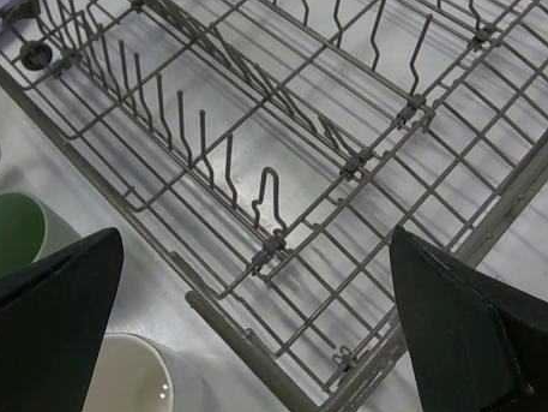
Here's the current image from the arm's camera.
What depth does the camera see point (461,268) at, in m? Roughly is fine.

Around 0.11 m.

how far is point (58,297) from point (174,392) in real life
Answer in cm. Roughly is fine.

Around 20 cm.

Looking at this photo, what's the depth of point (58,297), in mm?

Around 107 mm.

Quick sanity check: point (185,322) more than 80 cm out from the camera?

No.

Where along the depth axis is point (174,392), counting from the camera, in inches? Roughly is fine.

Around 11 in.

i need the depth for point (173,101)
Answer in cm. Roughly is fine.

Around 49 cm.

